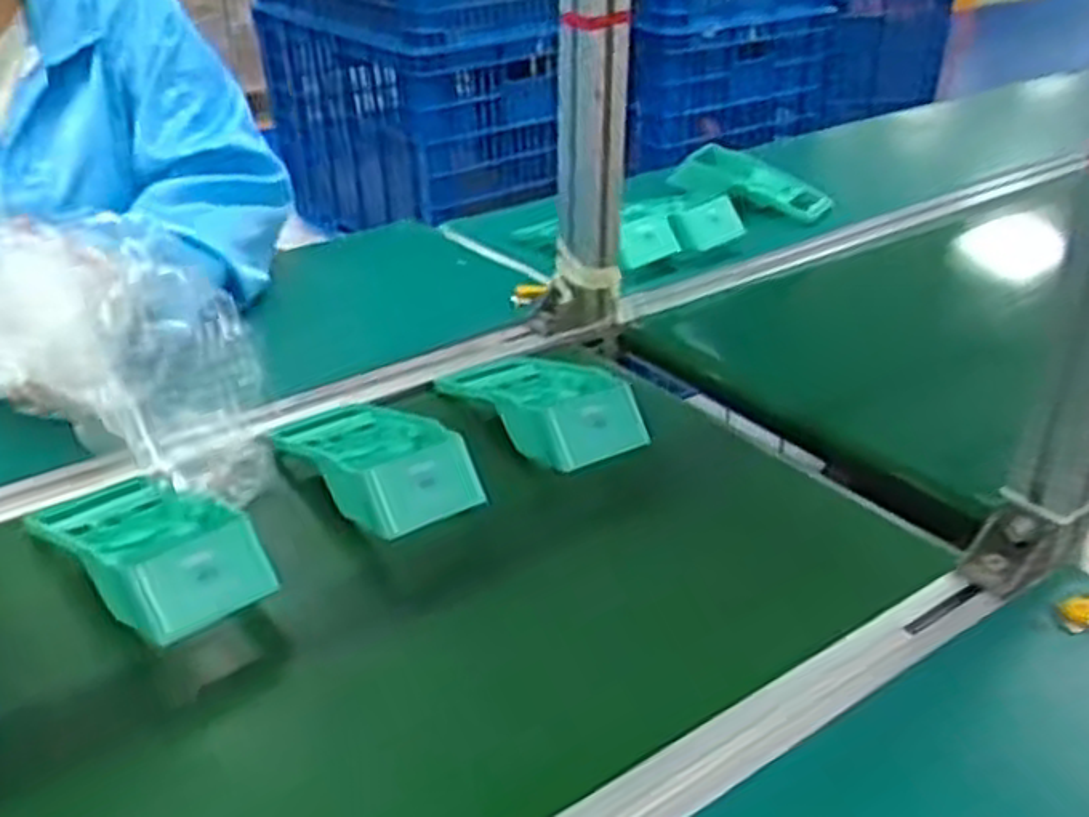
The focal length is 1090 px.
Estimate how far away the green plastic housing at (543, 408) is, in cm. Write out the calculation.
Opposite edges: (434, 383), (650, 441)
Actual size ≈ 17.0 cm
Size in pixels = √((650 - 434)² + (441 - 383)²) = 224 px
Distance = focal length · actual size / size in pixels = 1090 · 17.0 / 224 = 82.7 cm
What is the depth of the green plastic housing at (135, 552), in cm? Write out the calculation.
Opposite edges: (24, 521), (278, 589)
Actual size ≈ 15.9 cm
Size in pixels = √((278 - 24)² + (589 - 521)²) = 263 px
Distance = focal length · actual size / size in pixels = 1090 · 15.9 / 263 = 65.9 cm
